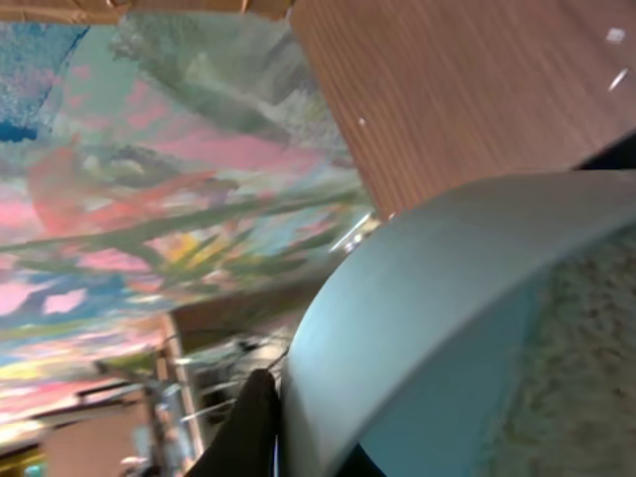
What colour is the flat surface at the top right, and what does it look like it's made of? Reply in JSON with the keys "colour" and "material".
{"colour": "brown", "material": "wood"}
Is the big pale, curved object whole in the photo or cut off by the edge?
It is cut off by the edge of the photo.
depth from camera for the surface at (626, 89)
0.185 meters.
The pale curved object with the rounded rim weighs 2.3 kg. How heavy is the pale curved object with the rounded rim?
It weighs 2.3 kg.
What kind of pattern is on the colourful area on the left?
It has a painterly mix of pink, green, blue, yellow and orange patches and strokes.
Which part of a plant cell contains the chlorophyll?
The chloroplasts contain the chlorophyll.
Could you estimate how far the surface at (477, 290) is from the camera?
0.064 meters.
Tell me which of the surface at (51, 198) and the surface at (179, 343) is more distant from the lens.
The surface at (179, 343).
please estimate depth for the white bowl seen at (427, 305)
0.069 meters.
